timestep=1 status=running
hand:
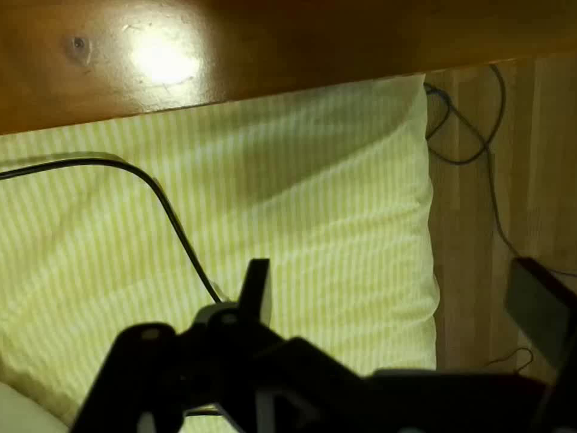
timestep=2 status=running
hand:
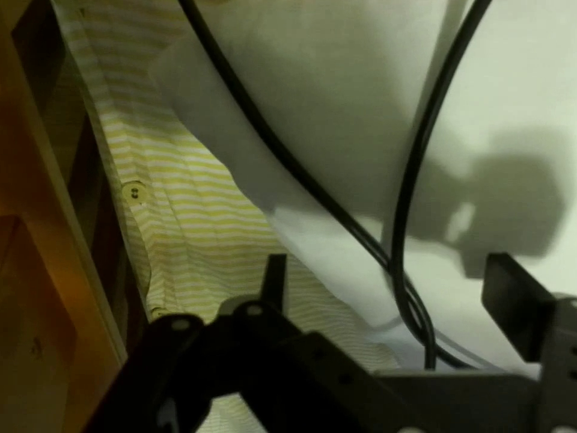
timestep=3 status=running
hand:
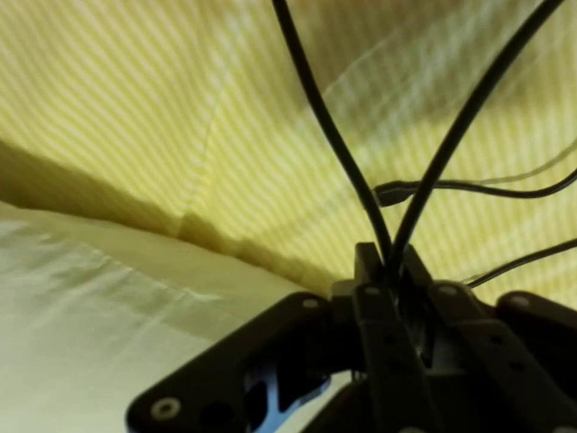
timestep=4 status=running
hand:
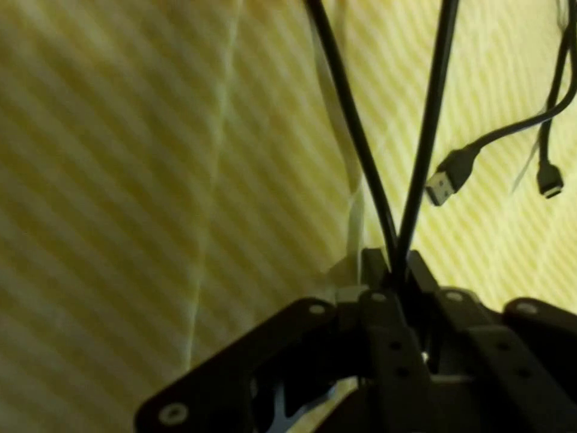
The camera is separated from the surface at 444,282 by 218mm.
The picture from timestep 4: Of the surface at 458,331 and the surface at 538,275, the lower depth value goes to the surface at 458,331.
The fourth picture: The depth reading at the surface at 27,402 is 120mm.
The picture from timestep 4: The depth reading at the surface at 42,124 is 118mm.
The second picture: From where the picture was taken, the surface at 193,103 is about 165mm away.
